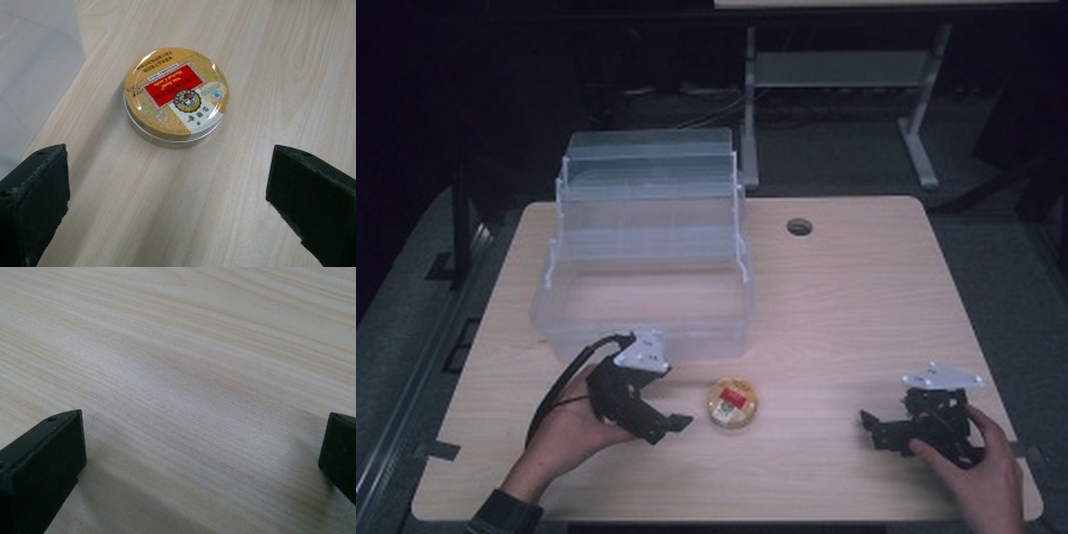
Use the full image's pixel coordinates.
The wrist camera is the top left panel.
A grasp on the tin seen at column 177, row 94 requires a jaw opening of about 6.8 centimetres.
